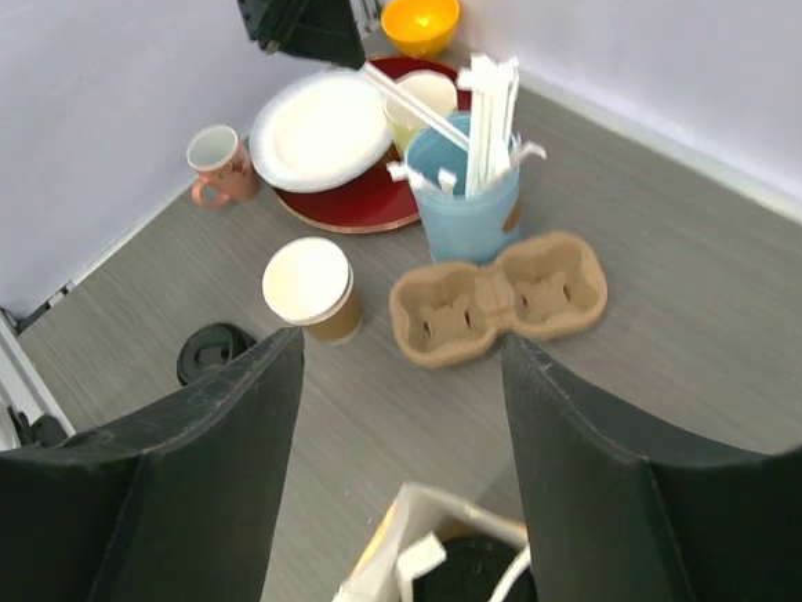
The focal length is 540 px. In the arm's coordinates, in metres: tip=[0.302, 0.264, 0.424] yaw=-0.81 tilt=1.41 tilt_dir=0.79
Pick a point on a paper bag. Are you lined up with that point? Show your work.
Paper bag: at (423, 510)
Going straight down, the gripper lands at: (488, 523)
Offset right in the picture ≈ -0.020 m
Offset up in the picture ≈ -0.021 m (measured parallel to the ground, though from here the point appears above the landing spot)
Picture right, in the arm's axes = (cos(yaw), sin(yaw)) = (cos(-0.81), sin(-0.81)) = (0.689, -0.724)
Picture up, in the arm's axes = (-sin(yaw), cos(yaw)) = (0.724, 0.689)
Move = offset right × picture right + offset up × picture up = -0.020 × (0.689, -0.724) + (-0.021) × (0.724, 0.689) = (-0.029, 0.000) m
Target = tip + move = (0.302, 0.264) + (-0.029, 0.000) = (0.273, 0.264) m
Length of the move = √((-0.029)² + 0.000²) = 0.029 m
Lined up (within 0.02 m)? 0.029 ≥ 0.02, so no
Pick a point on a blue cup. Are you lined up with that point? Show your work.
Blue cup: at (471, 228)
Going straight down, the gripper lands at: (488, 523)
Offset right in the picture ≈ 0.007 m (measured parallel to the ground, though from here the point appears left of the landing spot)
Offset up in the picture ≈ 0.250 m
Picture right, in the arm's axes = (cos(yaw), sin(yaw)) = (cos(-0.81), sin(-0.81)) = (0.689, -0.724)
Picture up, in the arm's axes = (-sin(yaw), cos(yaw)) = (0.724, 0.689)
Move = offset right × picture right + offset up × picture up = 0.007 × (0.689, -0.724) + 0.250 × (0.724, 0.689) = (0.186, 0.167) m
Target = tip + move = (0.302, 0.264) + (0.186, 0.167) = (0.488, 0.431) m
Length of the move = √(0.186² + 0.167²) = 0.250 m
Lined up (within 0.02 m)? 0.250 ≥ 0.02, so no
